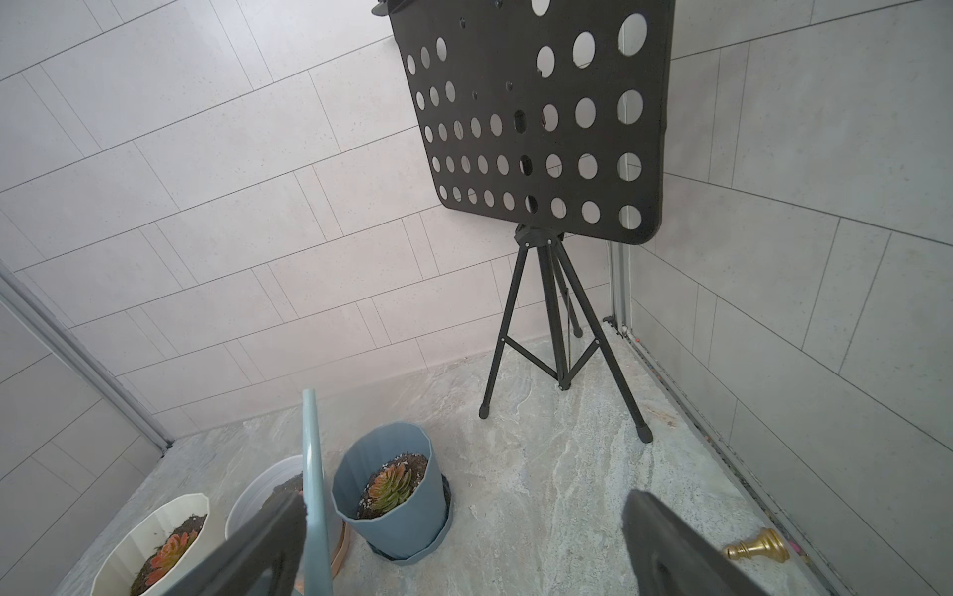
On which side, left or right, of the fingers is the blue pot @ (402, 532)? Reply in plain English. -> Left for the blue pot.
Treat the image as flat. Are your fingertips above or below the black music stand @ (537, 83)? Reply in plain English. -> In the image, the fingertips are below the black music stand @ (537, 83).
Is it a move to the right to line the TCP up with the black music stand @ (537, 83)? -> Yes.
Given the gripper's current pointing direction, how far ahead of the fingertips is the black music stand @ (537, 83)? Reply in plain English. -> Around 33 centimetres to go.
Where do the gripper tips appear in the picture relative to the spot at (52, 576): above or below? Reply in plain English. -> The gripper tips appear above the spot at (52, 576) in the picture.
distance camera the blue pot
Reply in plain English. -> 41 centimetres, roughly.
